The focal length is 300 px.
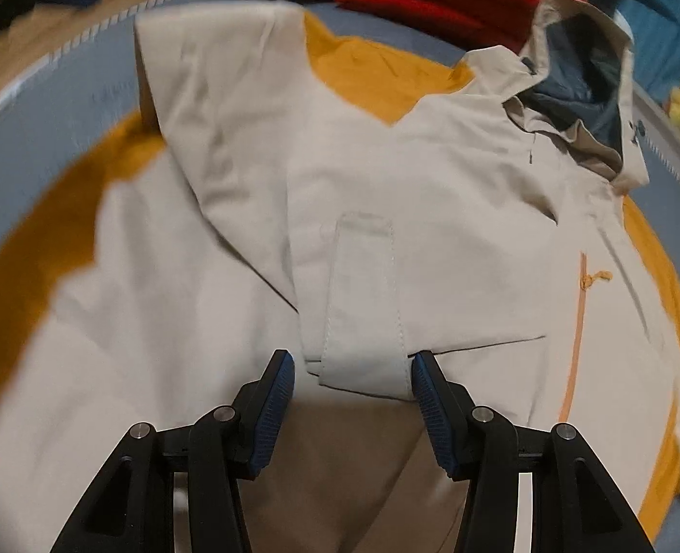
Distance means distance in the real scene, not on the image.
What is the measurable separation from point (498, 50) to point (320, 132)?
22.8cm

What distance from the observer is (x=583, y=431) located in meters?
0.114

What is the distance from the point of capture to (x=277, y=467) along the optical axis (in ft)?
0.324

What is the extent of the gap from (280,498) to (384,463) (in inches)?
1.79

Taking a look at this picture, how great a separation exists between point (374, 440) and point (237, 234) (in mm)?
113

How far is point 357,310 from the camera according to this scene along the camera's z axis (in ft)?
0.425

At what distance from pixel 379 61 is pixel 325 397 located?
323 millimetres

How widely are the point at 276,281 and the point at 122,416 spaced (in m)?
0.096

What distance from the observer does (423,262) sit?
0.142 meters

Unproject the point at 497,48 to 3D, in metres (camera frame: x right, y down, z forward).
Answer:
(0.160, -0.238, 0.209)

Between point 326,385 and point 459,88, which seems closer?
point 326,385

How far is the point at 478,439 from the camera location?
0.218 feet

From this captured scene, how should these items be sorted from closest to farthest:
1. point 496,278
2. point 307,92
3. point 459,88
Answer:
point 496,278, point 307,92, point 459,88

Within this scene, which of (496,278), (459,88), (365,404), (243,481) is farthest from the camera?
(459,88)

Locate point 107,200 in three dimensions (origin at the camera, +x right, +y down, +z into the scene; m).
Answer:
(-0.133, -0.043, 0.128)

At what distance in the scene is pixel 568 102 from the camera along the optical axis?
0.225 m

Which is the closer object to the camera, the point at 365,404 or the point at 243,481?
the point at 243,481

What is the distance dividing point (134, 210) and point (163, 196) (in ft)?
0.060

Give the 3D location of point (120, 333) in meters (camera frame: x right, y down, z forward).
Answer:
(-0.096, 0.024, 0.103)

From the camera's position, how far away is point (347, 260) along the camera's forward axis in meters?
0.139

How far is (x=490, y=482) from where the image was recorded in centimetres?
4.8

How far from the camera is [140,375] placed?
0.321ft

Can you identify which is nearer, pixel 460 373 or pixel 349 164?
pixel 460 373
